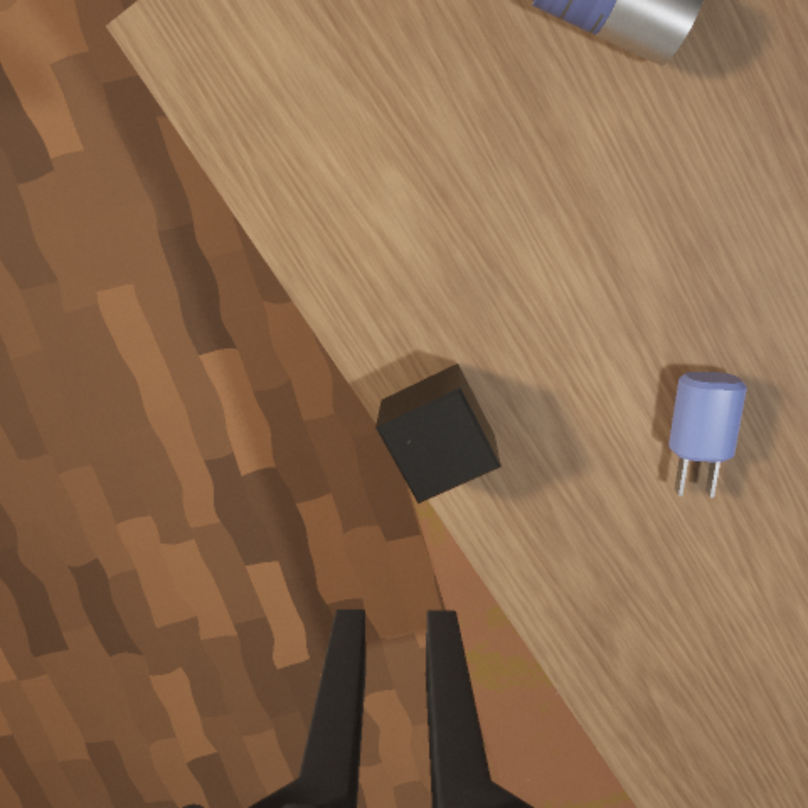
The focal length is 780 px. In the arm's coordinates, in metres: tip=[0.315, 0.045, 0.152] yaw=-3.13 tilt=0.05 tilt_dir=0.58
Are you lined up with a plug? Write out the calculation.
Plug: pixel (706, 423)
Where the gripper would land: (416, 375)
Offset right in the image ≈ 0.114 m
Offset up in the image ≈ -0.011 m
Image right, in the arm's axes = (cos(yaw), sin(yaw)) = (cos(-3.13), sin(-3.13)) = (-1.000, -0.012)
Image up, in the arm's axes = (-sin(yaw), cos(yaw)) = (0.012, -1.000)
Move = offset right × image right + offset up × image up = 0.114 × (-1.000, -0.012) + (-0.011) × (0.012, -1.000) = (-0.114, 0.010) m
Target = tip + move = (0.315, 0.045) + (-0.114, 0.010) = (0.201, 0.055) m
Length of the move = √((-0.114)² + 0.010²) = 0.114 m
Lined up (within 0.02 m)? 0.114 ≥ 0.02, so no
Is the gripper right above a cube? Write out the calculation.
Cube: pixel (438, 435)
Where the gripper would land: (416, 375)
Offset right in the image ≈ 0.010 m
Offset up in the image ≈ -0.012 m
Image right, in the arm's axes = (cos(yaw), sin(yaw)) = (cos(-3.13), sin(-3.13)) = (-1.000, -0.012)
Image up, in the arm's axes = (-sin(yaw), cos(yaw)) = (0.012, -1.000)
Move = offset right × image right + offset up × image up = 0.010 × (-1.000, -0.012) + (-0.012) × (0.012, -1.000) = (-0.010, 0.012) m
Target = tip + move = (0.315, 0.045) + (-0.010, 0.012) = (0.305, 0.057) m
Length of the move = √((-0.010)² + 0.012²) = 0.016 m
Lined up (within 0.02 m)? 0.016 < 0.02, so yes
